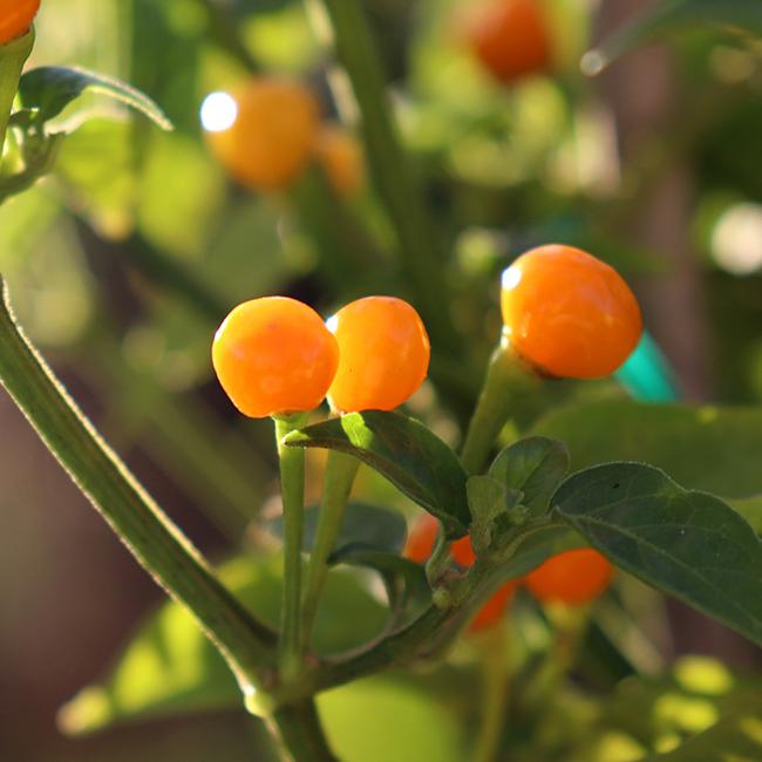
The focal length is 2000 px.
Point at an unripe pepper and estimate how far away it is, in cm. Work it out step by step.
Location: (569, 313)
Endpoints: (508, 269), (628, 355)
Size in pixels = sqrt((628 - 508)^2 + (355 - 269)^2) = 148 px
Actual size ≈ 1.1 cm
Distance from the camera = focal length * actual size / size in pixels = 2000 * 1.1 / 148 = 14.9 cm
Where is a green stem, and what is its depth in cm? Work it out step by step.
Location: (291, 544)
Endpoints: (291, 678), (293, 415)
Size in pixels = sqrt((293 - 291)^2 + (678 - 415)^2) = 263 px
Actual size ≈ 1.9 cm
Distance from the camera = focal length * actual size / size in pixels = 2000 * 1.9 / 263 = 14.4 cm
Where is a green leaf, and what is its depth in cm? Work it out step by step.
Location: (197, 664)
Endpoints: (59, 715), (361, 586)
Size in pixels = sqrt((361 - 59)^2 + (715 - 586)^2) = 328 px
Actual size ≈ 3.1 cm
Distance from the camera = focal length * actual size / size in pixels = 2000 * 3.1 / 328 = 18.9 cm
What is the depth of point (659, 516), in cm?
13.5
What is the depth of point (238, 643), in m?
0.15
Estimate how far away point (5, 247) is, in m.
0.26
